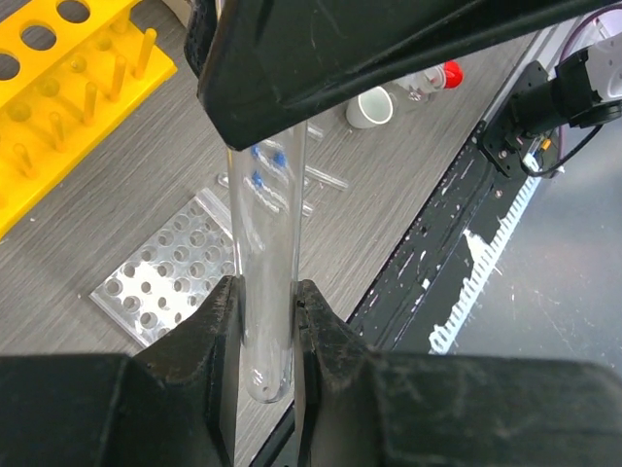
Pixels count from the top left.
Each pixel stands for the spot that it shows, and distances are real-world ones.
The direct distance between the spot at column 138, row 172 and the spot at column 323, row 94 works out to 33 cm.
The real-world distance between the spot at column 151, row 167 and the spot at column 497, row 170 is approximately 46 cm.
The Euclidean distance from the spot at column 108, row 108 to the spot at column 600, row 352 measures 72 cm.
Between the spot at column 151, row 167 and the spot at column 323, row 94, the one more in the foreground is the spot at column 323, row 94.
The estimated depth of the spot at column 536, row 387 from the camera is 3 cm.
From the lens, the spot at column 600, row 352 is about 65 cm away.
